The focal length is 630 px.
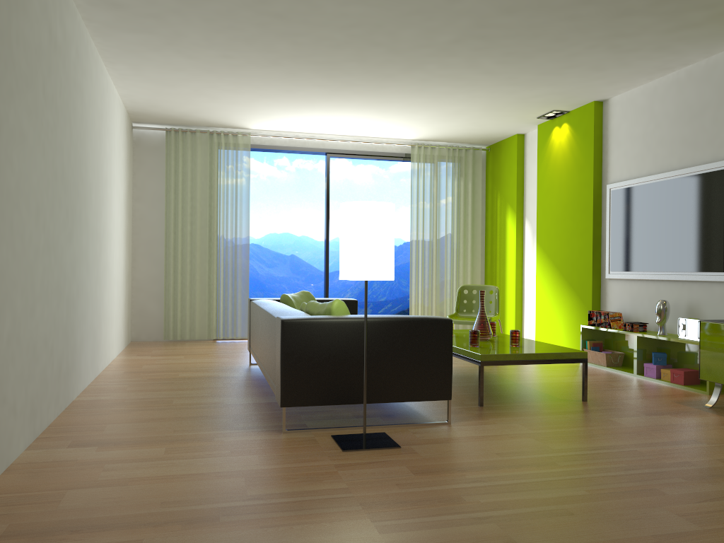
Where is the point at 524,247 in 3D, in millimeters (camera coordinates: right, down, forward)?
(2047, -297, 7874)

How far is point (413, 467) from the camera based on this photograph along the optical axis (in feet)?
9.38

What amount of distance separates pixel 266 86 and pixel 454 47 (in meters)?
1.97

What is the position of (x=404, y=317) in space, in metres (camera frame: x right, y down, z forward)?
(0.25, 0.27, 3.60)

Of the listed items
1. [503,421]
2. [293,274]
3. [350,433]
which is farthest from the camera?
[293,274]

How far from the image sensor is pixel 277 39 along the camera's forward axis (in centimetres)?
475

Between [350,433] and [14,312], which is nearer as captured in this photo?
[14,312]

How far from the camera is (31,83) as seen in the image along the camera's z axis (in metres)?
3.12

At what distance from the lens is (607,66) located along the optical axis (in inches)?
208

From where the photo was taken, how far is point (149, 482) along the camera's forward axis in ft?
8.60

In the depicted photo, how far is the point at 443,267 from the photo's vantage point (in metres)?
8.46

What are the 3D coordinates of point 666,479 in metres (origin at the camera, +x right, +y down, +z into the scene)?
(1.33, 0.91, 2.74)

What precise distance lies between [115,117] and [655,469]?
5.48 metres

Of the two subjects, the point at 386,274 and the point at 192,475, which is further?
the point at 386,274

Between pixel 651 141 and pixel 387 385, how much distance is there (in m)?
3.73

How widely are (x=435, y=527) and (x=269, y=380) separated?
2.01 m

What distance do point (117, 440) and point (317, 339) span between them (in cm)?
116

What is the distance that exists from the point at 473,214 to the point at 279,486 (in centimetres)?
648

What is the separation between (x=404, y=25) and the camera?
4437mm

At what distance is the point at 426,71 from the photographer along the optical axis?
17.9 feet

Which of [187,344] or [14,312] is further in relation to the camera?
[187,344]

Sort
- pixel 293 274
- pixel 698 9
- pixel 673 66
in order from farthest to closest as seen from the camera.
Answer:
pixel 293 274 > pixel 673 66 > pixel 698 9

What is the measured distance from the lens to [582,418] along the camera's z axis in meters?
3.86
